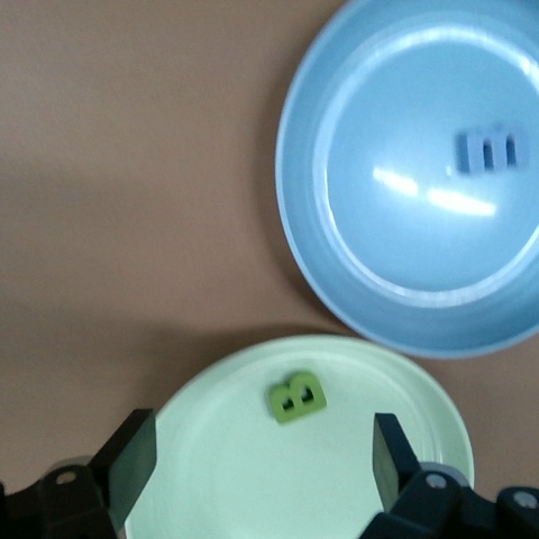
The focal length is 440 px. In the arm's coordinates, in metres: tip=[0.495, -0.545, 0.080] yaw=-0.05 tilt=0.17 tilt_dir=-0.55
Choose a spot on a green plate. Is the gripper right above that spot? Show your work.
Green plate: pixel (245, 472)
Where the gripper would land: (253, 367)
Gap right in the picture ≈ -0.007 m
Gap up in the picture ≈ -0.066 m
Picture right, in the arm's axes = (cos(yaw), sin(yaw)) = (cos(-0.05), sin(-0.05)) = (0.999, -0.050)
Picture up, in the arm's axes = (-sin(yaw), cos(yaw)) = (0.050, 0.999)
Move = gap right · picture right + gap up · picture up = -0.007 · (0.999, -0.050) + (-0.066) · (0.050, 0.999) = (-0.010, -0.066) m
Target = tip + move = (0.495, -0.545) + (-0.010, -0.066) = (0.485, -0.611) m
Distance to move = √((-0.010)² + (-0.066)²) = 0.067 m
Lined up (within 0.02 m)? 0.067 ≥ 0.02, so no
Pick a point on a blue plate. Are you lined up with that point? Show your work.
Blue plate: pixel (459, 148)
Where the gripper would land: (253, 367)
Gap right in the picture ≈ 0.115 m
Gap up in the picture ≈ 0.116 m
Picture right, in the arm's axes = (cos(yaw), sin(yaw)) = (cos(-0.05), sin(-0.05)) = (0.999, -0.050)
Picture up, in the arm's axes = (-sin(yaw), cos(yaw)) = (0.050, 0.999)
Move = gap right · picture right + gap up · picture up = 0.115 · (0.999, -0.050) + 0.116 · (0.050, 0.999) = (0.121, 0.110) m
Target = tip + move = (0.495, -0.545) + (0.121, 0.110) = (0.616, -0.435) m
Distance to move = √(0.121² + 0.110²) = 0.164 m
Lined up (within 0.02 m)? 0.164 ≥ 0.02, so no
